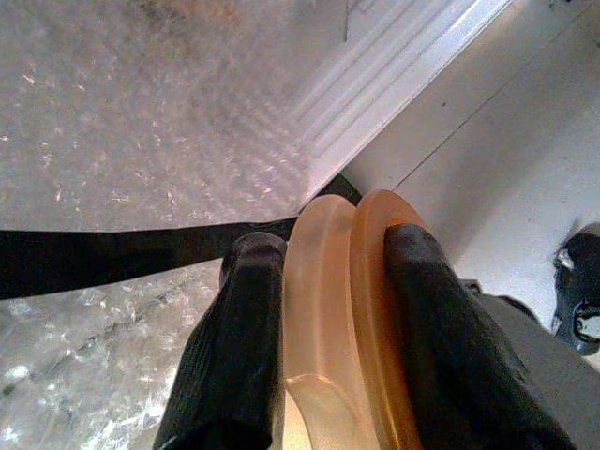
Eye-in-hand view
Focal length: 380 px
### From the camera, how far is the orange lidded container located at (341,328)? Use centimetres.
The depth is 7.7 cm.

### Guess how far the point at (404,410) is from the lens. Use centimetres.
It's roughly 6.6 cm from the lens.

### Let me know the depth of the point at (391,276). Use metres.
It's about 0.083 m away.

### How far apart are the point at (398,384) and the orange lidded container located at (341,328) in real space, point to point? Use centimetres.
Roughly 1.5 cm in a straight line.

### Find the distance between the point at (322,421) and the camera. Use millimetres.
Somewhere near 76 mm.

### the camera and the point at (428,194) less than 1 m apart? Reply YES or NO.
YES

